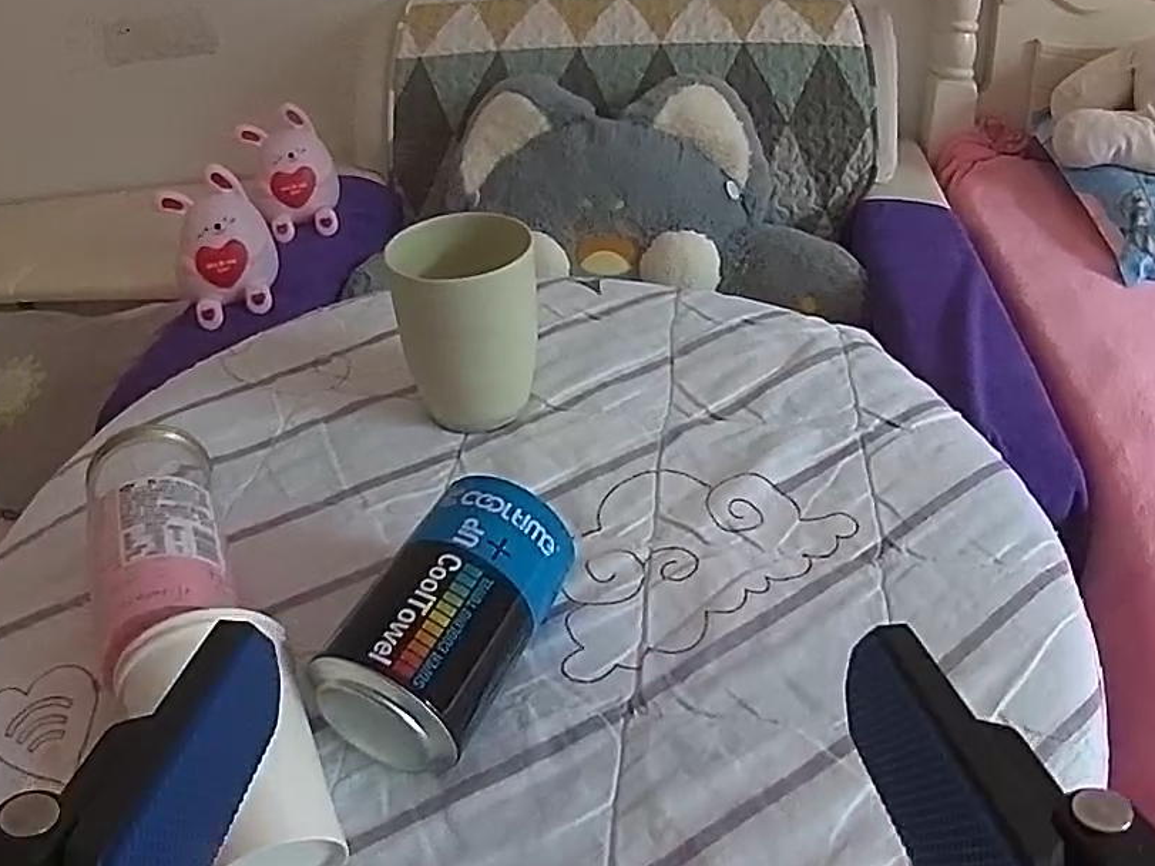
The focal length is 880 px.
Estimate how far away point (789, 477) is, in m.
0.437
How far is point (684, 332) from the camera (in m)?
0.552
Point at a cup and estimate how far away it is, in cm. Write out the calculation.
Pixel: (459, 341)
Opposite edges: (454, 215), (481, 430)
Span in the image = √((481 - 454)² + (430 - 215)²) = 217 px
Physical span ≈ 12.0 cm
Depth = focal length × physical span / span in the image = 880 × 12.0 / 217 = 48.7 cm
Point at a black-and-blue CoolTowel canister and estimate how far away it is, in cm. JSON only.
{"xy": [403, 681], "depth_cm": 28.4}
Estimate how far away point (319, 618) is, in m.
0.376
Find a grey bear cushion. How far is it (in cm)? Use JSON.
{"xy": [664, 187], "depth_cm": 101.8}
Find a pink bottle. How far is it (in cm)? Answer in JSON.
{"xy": [150, 514], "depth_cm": 34.3}
